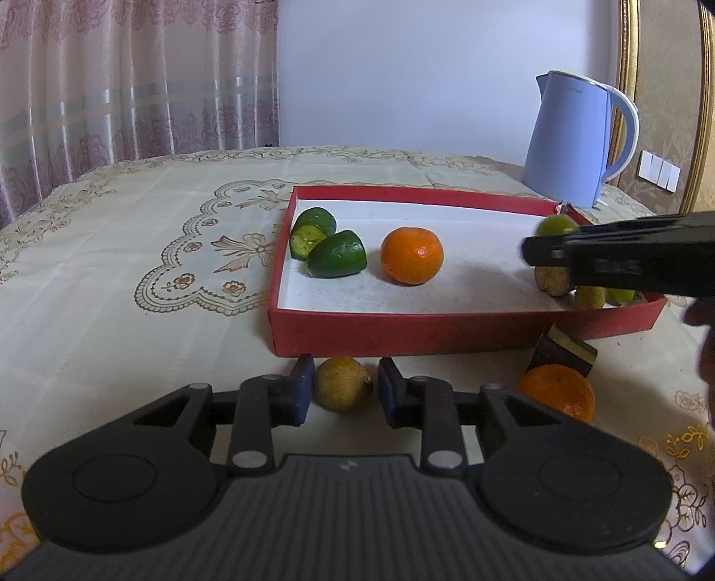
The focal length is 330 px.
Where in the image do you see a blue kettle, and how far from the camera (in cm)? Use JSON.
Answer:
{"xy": [577, 139], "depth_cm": 41.5}

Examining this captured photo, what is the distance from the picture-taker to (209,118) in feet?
3.17

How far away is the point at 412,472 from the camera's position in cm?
5.7

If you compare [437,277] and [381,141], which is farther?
[381,141]

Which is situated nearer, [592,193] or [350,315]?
[350,315]

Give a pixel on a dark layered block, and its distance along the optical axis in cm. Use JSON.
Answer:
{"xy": [564, 350], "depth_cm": 14.6}

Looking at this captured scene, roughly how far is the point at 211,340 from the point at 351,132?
115.8cm

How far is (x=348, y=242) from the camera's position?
227 mm

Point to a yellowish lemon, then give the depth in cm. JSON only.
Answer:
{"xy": [343, 390], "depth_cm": 13.6}

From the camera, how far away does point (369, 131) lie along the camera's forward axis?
114.2 cm

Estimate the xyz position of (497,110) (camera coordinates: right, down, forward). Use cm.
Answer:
(50.3, -58.4, 93.8)

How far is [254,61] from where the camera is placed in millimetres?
1044

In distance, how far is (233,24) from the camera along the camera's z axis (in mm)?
861

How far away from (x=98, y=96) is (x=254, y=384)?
0.90 metres

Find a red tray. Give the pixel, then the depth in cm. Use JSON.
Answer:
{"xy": [447, 333], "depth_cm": 16.9}

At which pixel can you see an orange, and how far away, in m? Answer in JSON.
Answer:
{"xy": [411, 255], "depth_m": 0.221}

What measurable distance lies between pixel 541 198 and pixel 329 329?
18.51 inches

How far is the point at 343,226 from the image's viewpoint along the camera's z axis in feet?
1.01

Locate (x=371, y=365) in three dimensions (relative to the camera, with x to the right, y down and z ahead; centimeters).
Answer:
(1.2, 4.4, 17.3)

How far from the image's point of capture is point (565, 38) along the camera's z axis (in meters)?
0.67

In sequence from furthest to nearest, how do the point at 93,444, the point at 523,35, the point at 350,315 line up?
the point at 523,35 → the point at 350,315 → the point at 93,444

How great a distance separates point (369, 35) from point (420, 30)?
0.18 meters
